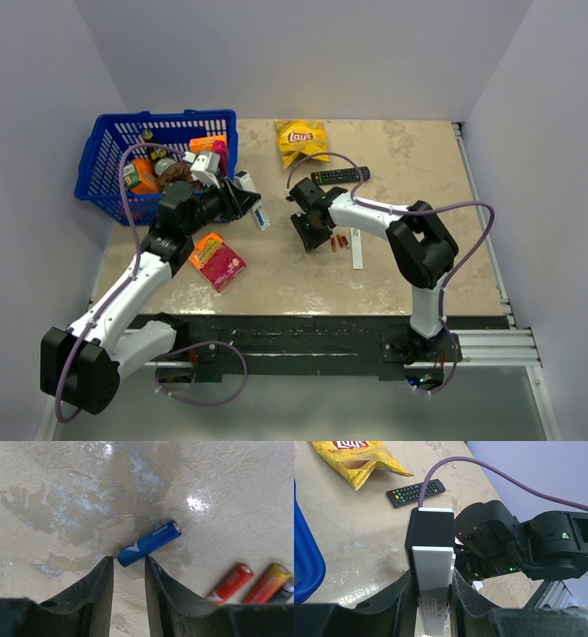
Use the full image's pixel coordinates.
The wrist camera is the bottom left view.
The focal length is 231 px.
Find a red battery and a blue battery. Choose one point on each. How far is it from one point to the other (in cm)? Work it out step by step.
Red battery: at (230, 581), depth ≈ 15.3 cm
Blue battery: at (150, 542), depth ≈ 13.9 cm
Offset in the image plane ≈ 6.1 cm
Depth offset = 15.3 - 13.9 = 1.4 cm
Total distance = sqrt(offset in the image plane^2 + depth offset^2) = sqrt(6.1^2 + 1.4^2) = 6.3 cm
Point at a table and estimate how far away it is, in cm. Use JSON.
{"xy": [27, 459], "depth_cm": 12.4}
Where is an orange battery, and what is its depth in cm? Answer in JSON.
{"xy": [266, 583], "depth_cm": 14.9}
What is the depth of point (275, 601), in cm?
15.3
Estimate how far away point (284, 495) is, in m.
0.120
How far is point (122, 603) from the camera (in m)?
0.183
